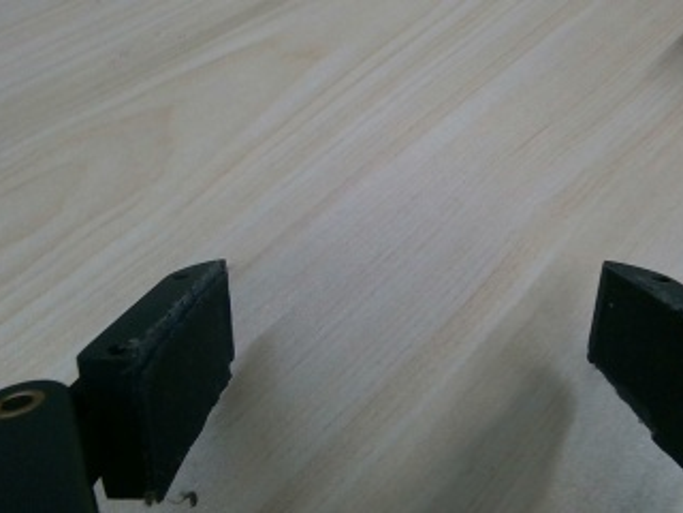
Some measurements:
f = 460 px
point 626,424 distance from viewpoint (mm) = 103
point 22,208 z-depth (mm) = 138
camera proximity point 494,92 vs point 570,214 = point 570,214
Euclidean point 22,208–point 669,417 (mm) = 164
far object point 669,417 vs point 370,28 = point 370,28
range point 494,92 to point 570,214 (mm) = 51
